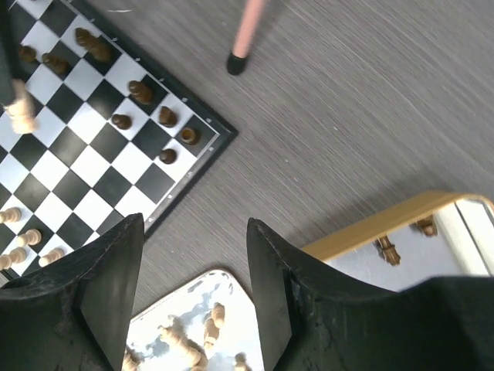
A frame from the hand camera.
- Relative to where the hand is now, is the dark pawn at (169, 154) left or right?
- The dark pawn at (169, 154)? left.
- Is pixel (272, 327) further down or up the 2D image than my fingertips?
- In the 2D image, pixel (272, 327) appears further down.
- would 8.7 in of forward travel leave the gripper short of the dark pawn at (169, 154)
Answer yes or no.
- No
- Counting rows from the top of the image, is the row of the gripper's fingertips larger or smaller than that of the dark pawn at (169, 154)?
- The row number is larger for the gripper's fingertips.
